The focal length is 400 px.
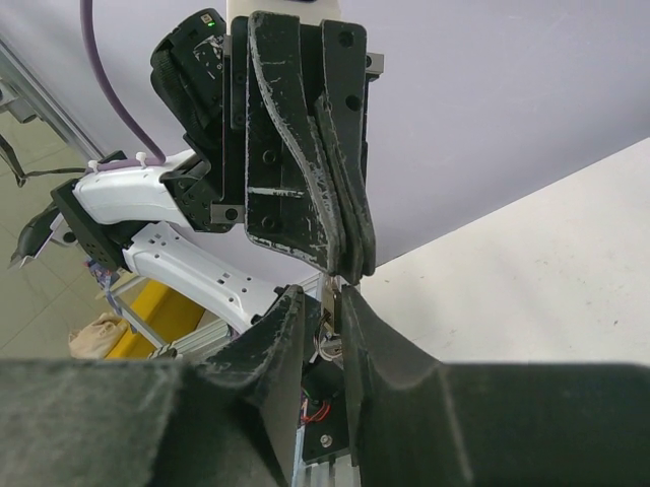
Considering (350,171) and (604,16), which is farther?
(604,16)

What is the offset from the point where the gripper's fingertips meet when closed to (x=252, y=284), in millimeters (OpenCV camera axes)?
(-85, 27, 313)

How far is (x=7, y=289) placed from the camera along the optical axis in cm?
225.0

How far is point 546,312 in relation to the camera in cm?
42.3

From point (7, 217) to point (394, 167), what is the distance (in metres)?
2.249

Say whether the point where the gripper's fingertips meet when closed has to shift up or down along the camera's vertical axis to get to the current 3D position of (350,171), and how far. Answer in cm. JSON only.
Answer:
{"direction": "up", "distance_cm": 4.5}

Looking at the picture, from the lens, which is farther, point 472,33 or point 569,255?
point 472,33

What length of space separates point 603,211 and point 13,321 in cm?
280.8

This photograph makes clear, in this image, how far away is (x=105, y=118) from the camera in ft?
2.163

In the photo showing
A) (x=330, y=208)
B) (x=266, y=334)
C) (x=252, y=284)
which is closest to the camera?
(x=266, y=334)

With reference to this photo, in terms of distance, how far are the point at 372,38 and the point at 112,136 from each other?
0.463m

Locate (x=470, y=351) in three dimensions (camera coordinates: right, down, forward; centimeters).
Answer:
(16.1, 11.8, 44.0)

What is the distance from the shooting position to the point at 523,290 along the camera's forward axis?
467 mm

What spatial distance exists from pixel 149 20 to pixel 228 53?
1.704ft

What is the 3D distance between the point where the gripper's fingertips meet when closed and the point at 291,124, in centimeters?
6.6

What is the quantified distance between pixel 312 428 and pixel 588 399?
0.487 metres

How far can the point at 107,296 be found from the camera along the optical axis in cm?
211.6

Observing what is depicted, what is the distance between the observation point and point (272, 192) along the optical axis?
183mm

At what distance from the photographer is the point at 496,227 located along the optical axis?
0.594 meters

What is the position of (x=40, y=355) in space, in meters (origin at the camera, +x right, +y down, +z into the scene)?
(-1.689, 0.645, 2.305)

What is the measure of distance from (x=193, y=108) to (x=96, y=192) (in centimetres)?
21.9

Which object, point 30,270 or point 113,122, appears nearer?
point 113,122

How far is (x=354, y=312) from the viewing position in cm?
11.1

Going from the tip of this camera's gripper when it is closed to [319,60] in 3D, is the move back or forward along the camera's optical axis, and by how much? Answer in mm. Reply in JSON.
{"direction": "forward", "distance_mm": 23}

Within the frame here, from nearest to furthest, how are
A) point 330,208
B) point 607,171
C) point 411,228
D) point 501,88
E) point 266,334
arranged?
point 266,334 < point 330,208 < point 607,171 < point 501,88 < point 411,228

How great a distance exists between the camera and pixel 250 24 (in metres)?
0.166

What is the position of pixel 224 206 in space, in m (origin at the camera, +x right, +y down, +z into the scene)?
(-0.050, -0.019, 0.193)
